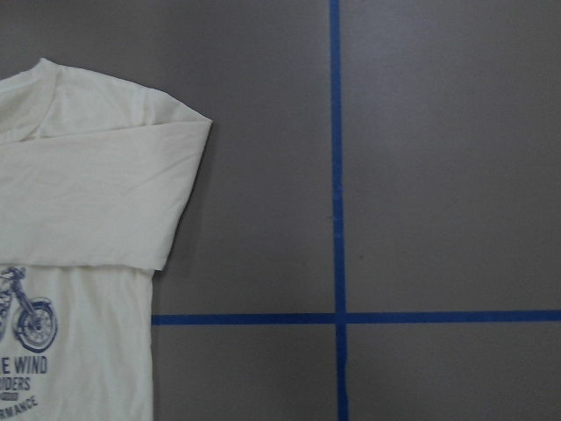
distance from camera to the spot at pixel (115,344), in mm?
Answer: 400
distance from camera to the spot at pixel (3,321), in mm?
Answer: 417
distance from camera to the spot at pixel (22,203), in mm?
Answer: 430
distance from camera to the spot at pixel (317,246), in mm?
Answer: 391
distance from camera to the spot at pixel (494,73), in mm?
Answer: 388
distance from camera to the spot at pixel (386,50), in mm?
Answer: 403
